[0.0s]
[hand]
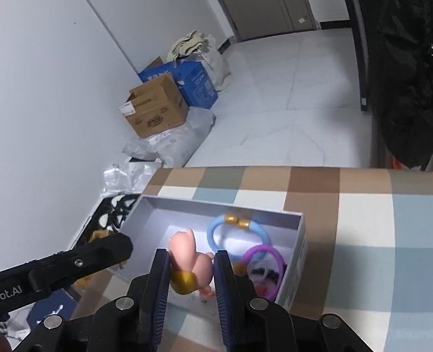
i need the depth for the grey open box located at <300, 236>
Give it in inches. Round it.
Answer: 7
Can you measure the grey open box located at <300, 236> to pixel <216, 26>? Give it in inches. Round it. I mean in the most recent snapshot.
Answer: 95
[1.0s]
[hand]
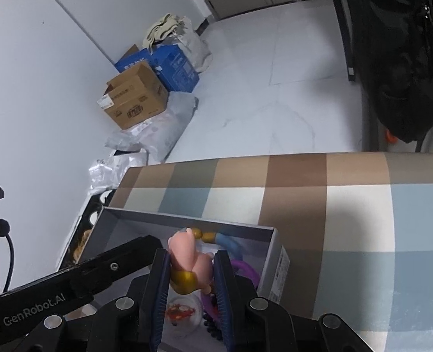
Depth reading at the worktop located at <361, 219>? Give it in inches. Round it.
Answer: 7
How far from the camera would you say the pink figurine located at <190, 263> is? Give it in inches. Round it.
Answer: 4
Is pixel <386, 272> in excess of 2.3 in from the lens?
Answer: Yes.
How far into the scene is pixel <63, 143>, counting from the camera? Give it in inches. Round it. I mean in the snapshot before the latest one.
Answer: 35
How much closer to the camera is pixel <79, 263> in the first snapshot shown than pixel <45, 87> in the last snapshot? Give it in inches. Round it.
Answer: 27
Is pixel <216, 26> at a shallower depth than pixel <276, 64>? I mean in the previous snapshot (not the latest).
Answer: No.
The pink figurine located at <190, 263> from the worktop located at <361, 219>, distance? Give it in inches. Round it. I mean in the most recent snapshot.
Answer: 6
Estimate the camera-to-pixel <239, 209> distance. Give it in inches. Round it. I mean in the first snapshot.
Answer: 8
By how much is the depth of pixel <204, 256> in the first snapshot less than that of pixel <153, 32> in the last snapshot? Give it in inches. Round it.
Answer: 41
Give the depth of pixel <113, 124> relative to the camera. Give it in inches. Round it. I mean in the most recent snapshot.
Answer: 45
